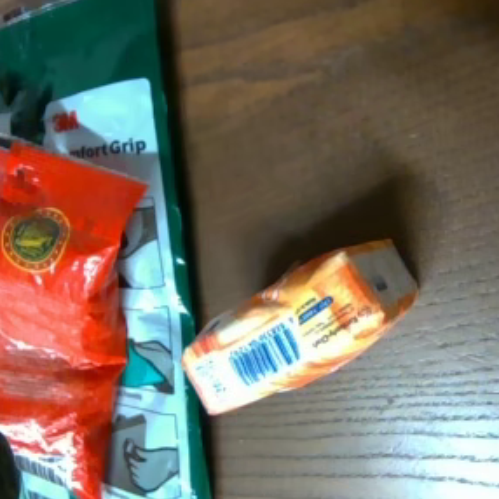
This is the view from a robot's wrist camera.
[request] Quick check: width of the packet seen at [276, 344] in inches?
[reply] 1.3 inches.
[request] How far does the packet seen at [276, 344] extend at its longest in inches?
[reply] 3.2 inches.
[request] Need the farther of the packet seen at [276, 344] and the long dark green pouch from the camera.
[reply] The long dark green pouch.
